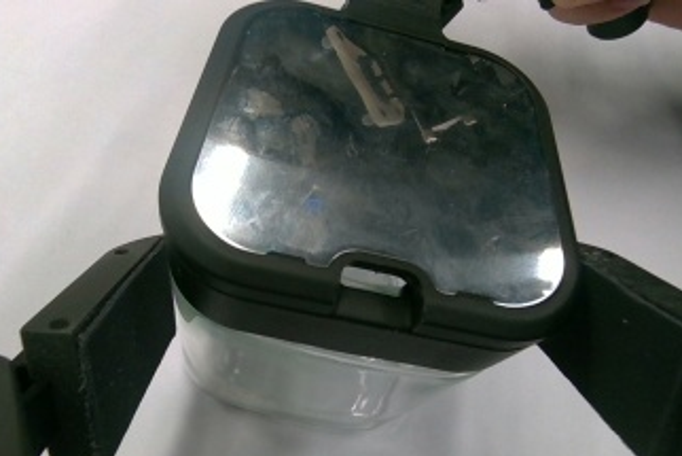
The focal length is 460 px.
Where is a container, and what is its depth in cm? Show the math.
Pixel: (365, 206)
Opposite edges: (164, 177), (575, 280)
Size in the image = √((575 - 164)² + (280 - 177)²) = 424 px
True size ≈ 6.7 cm
Depth = focal length · true size / size in the image = 460 · 6.7 / 424 = 7.3 cm
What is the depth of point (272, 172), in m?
0.082
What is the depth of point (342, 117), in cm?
9.1
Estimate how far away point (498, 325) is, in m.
0.075
